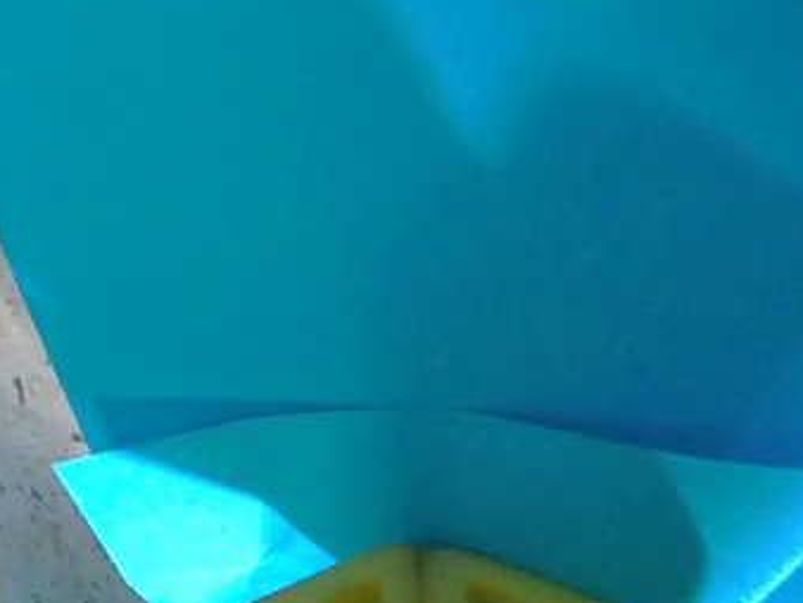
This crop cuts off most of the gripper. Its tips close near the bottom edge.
**How far apart are the jaw tips and the cyan-blue paper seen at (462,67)?**
About 5.3 cm

